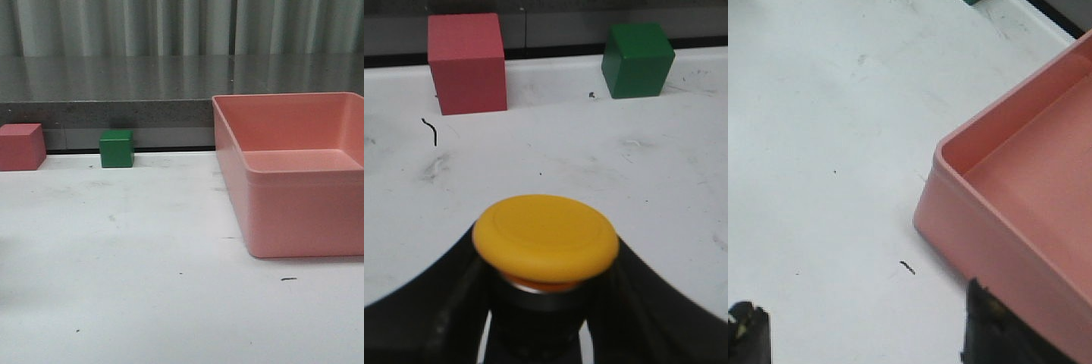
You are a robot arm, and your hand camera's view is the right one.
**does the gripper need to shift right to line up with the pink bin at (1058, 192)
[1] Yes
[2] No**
[1]

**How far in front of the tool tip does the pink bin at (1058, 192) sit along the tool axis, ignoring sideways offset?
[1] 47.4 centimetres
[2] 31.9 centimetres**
[2]

